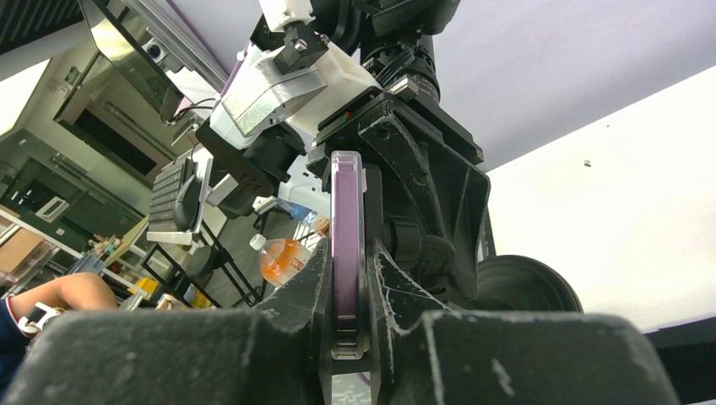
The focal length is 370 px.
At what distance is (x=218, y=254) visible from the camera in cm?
233.9

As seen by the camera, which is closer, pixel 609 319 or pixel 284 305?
pixel 609 319

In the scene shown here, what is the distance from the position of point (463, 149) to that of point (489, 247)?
15.99 inches

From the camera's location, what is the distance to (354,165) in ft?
0.443

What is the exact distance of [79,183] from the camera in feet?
14.526

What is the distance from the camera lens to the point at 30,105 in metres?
4.089

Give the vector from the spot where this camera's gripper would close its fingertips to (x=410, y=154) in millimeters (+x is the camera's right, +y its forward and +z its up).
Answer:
(31, 46, 43)

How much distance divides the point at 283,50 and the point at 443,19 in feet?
0.406

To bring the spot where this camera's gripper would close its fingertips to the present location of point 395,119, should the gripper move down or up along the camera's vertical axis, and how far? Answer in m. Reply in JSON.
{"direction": "up", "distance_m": 0.060}

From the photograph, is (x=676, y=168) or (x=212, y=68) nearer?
(x=676, y=168)

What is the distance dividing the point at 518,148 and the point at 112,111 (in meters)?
5.137

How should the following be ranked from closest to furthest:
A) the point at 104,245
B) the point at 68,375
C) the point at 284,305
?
the point at 68,375 → the point at 284,305 → the point at 104,245

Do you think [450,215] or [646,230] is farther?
[646,230]

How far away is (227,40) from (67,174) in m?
4.886

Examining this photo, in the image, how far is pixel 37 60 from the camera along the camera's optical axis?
3.554 meters

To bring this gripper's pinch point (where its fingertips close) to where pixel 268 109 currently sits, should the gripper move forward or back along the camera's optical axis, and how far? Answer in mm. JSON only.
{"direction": "forward", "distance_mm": 26}

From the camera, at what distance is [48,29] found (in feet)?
11.983

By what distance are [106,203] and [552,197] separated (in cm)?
531.3

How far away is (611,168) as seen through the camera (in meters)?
0.541

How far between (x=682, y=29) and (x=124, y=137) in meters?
5.378

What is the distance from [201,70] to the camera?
27.73 inches

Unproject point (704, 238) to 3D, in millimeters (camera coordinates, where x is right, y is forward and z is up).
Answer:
(390, 405, -39)

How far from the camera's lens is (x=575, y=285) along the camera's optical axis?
46.6cm

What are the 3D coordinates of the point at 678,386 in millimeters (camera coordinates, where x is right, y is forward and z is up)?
(296, 333, -168)

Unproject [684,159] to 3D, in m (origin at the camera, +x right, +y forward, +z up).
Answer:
(0.433, 0.477, 0.058)

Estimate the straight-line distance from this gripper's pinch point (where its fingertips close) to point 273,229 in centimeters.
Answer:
322.9

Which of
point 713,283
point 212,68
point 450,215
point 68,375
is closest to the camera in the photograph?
point 68,375
